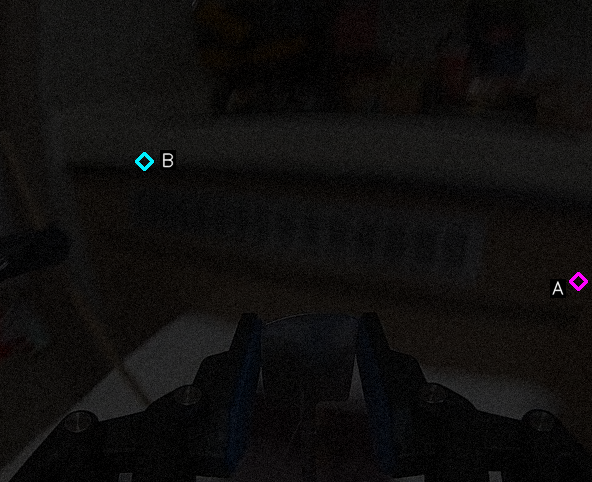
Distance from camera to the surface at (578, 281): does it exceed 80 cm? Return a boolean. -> false
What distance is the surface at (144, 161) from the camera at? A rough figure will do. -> 56 cm
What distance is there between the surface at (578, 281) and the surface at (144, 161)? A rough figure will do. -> 65 cm
